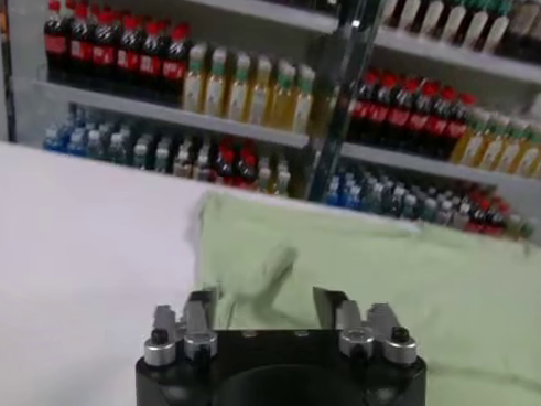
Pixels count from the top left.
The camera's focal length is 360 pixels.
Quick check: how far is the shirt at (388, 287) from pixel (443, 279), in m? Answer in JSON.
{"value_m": 0.088}

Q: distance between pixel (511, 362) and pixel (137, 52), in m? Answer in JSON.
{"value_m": 1.149}

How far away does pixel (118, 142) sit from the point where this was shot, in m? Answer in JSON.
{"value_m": 1.176}

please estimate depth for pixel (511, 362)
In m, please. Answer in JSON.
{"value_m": 0.350}

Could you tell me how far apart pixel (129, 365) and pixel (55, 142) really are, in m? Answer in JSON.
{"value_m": 1.137}

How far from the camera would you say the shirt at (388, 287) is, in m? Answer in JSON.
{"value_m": 0.409}

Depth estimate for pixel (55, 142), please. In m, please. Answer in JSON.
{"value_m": 1.154}

